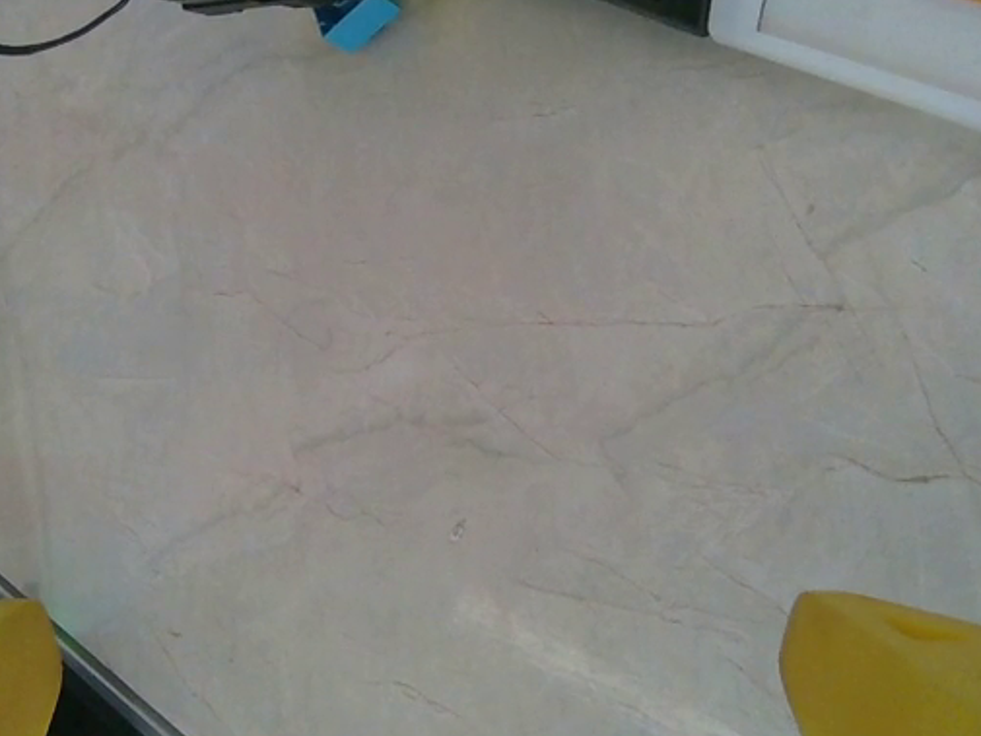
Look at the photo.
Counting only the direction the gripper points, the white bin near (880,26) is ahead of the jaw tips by 0.14 metres.
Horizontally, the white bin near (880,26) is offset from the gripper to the right.
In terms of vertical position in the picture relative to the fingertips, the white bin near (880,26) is further up.
